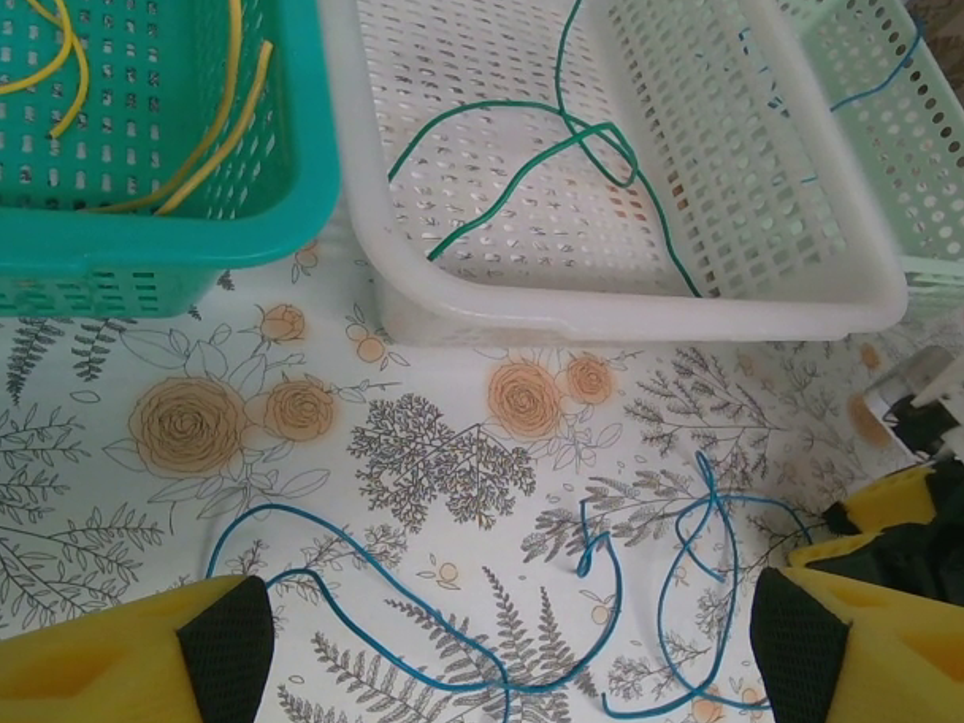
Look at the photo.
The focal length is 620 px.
To touch the teal basket seen at (59, 260), the robot must shift its gripper 101 millimeters to the left, 35 millimeters up and 65 millimeters forward.
The gripper's remaining advance to be level with the white basket seen at (788, 249) is 253 millimeters.
In the left-right direction, the white basket seen at (788, 249) is displaced from the claw by 150 millimeters to the right.
